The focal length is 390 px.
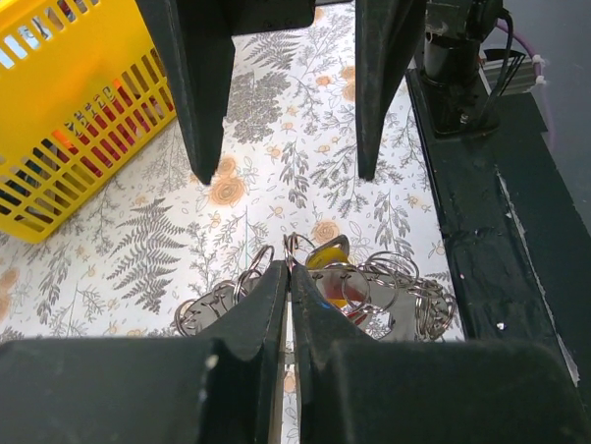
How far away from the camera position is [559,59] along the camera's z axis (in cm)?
46.6

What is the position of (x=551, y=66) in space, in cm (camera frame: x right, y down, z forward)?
(30.9, -18.8, 46.3)

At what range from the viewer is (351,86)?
52.3 centimetres

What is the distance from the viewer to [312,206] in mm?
432

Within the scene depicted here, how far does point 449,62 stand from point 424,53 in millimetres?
37

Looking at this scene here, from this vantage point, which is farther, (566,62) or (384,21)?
(566,62)

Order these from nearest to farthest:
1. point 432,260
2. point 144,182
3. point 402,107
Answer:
point 432,260, point 402,107, point 144,182

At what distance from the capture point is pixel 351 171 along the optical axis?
446 mm

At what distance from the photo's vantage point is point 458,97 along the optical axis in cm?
45.9

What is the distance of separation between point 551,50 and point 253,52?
1.361 ft

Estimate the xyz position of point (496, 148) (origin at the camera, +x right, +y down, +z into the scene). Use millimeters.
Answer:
(218, -79, 418)

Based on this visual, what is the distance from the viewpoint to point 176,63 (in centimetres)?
12.6

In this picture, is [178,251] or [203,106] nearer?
[203,106]

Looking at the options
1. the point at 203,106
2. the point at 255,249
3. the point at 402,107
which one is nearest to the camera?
the point at 203,106

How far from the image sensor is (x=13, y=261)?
49.3 centimetres

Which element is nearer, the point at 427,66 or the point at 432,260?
the point at 432,260

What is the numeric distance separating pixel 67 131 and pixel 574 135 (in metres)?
0.564

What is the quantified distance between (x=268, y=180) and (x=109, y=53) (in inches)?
9.16

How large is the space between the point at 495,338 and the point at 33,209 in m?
0.521

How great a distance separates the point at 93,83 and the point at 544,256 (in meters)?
0.506

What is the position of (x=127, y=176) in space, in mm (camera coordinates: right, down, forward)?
(-233, -63, 530)

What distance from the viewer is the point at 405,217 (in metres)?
0.398

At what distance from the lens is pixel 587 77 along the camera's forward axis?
443 millimetres
